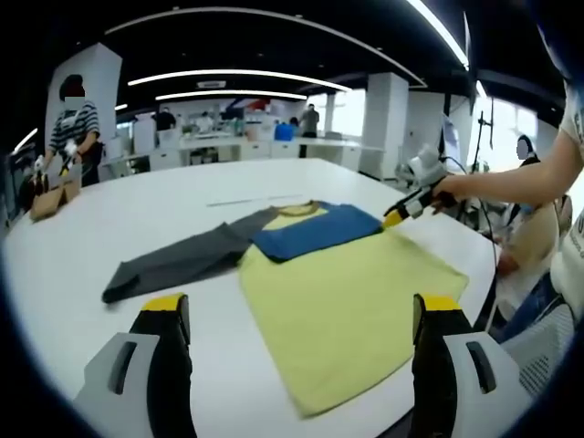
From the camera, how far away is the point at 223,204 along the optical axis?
50.2 cm

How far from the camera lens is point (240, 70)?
3.80 m

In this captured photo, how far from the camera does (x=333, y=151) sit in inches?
125.05

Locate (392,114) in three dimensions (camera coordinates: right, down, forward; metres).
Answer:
(2.094, -2.273, 3.579)

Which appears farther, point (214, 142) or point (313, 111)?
point (313, 111)

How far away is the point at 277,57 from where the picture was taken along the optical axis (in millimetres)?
3501

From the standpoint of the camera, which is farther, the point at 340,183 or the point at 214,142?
the point at 214,142

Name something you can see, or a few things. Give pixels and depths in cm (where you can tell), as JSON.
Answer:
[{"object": "yellow T-shirt", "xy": [346, 300], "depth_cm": 24.4}, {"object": "grey sleeve", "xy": [182, 259], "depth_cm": 28.4}, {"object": "round white table", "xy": [91, 237]}, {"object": "person", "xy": [74, 137]}, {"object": "brown bag", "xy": [50, 201]}]

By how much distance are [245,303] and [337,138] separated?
15.218ft

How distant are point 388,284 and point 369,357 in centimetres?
13.6

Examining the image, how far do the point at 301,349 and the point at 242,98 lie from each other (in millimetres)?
6835

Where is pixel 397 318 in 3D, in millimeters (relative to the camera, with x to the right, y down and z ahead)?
(132, 139, 212)

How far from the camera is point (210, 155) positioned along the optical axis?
175.21 inches

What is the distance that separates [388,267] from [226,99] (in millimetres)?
6697

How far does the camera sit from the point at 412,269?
0.30m

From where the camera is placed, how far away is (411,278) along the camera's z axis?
28.2cm

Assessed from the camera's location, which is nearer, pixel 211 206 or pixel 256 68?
pixel 211 206

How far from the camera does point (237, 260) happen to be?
30.5cm
